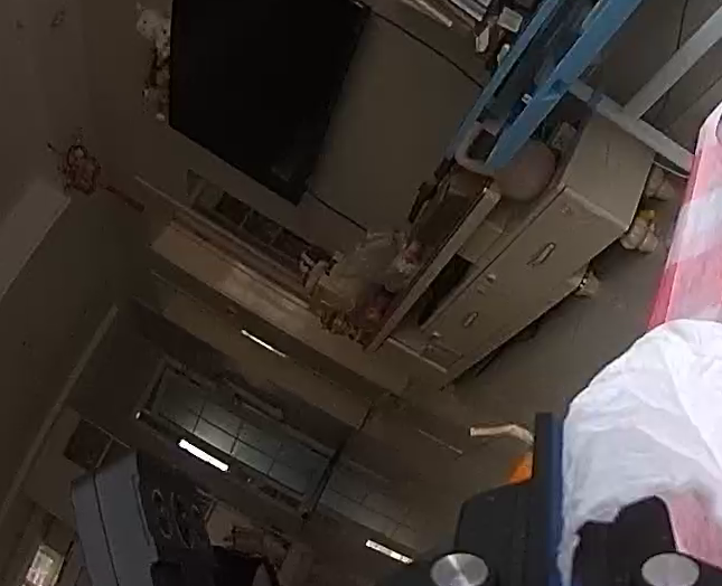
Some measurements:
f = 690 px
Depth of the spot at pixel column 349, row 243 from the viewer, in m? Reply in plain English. Relative to the camera, the spot at pixel column 349, row 243 sits at a depth of 3.133m.
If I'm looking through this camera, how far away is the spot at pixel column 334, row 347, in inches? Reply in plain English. Relative to the camera, the spot at pixel column 334, row 347 sits at a depth of 171.7in.
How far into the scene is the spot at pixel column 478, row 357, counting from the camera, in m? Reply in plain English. The distance between the lens and the spot at pixel column 478, row 357 is 2.587m.
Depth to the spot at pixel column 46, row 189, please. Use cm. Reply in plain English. The spot at pixel column 46, row 189 lies at roughly 356.2cm from the camera.
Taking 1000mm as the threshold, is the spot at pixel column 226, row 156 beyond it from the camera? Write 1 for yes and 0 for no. 1
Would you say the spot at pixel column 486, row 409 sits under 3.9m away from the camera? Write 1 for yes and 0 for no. 1
